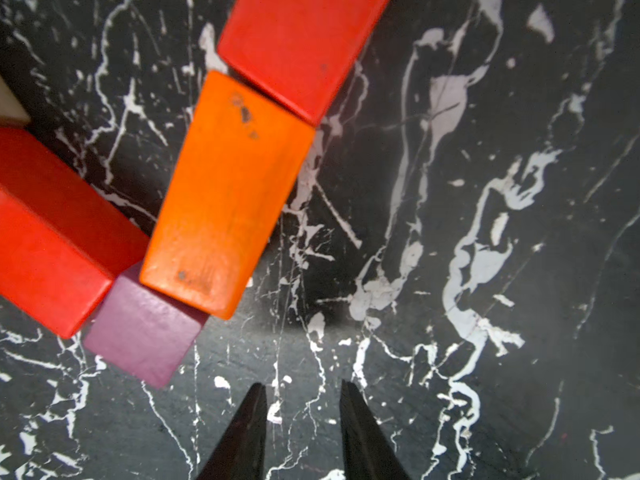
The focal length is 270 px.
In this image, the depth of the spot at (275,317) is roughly 11.7 centimetres.
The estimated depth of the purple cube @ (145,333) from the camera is 8.2 centimetres.
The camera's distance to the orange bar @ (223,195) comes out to 7.2 centimetres.
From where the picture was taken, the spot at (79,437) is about 12.9 centimetres away.
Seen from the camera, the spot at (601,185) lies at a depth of 10.9 centimetres.
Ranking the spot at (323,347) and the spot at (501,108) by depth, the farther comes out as the spot at (323,347).
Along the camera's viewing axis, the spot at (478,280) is 11.7 centimetres out.
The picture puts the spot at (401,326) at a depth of 12.2 centimetres.
